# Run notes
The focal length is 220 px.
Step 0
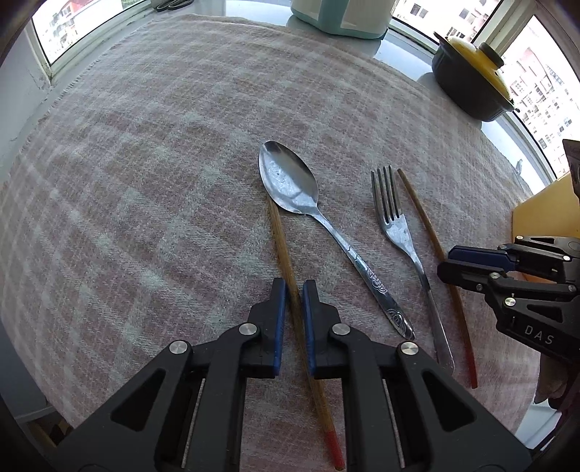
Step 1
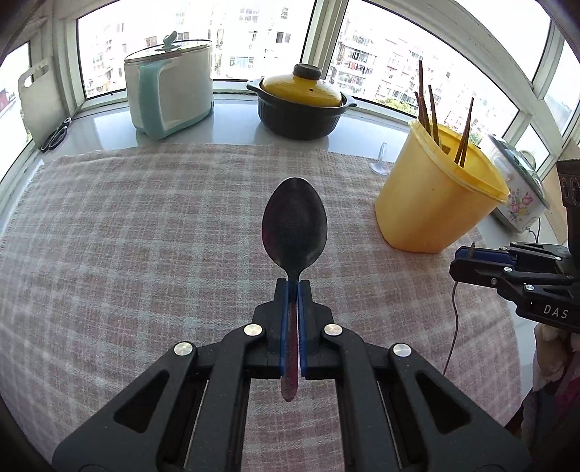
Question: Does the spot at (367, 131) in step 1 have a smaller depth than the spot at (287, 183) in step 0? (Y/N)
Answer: N

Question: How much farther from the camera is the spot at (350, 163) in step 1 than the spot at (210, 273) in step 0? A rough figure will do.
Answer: 23 cm

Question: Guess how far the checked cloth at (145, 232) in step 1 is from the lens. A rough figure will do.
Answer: around 21 cm

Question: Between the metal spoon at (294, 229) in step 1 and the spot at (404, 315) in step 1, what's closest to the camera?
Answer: the metal spoon at (294, 229) in step 1

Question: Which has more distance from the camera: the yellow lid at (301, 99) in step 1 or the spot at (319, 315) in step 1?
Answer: the yellow lid at (301, 99) in step 1

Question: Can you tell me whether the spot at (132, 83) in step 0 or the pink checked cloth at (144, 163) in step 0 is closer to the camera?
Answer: the pink checked cloth at (144, 163) in step 0

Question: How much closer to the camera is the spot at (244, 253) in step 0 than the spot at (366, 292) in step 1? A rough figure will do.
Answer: 10 cm

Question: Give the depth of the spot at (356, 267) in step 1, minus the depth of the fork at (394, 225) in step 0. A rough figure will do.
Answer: 9 cm

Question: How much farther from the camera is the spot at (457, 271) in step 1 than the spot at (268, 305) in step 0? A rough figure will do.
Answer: 4 cm

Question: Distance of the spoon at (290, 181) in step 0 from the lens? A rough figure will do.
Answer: around 14 cm

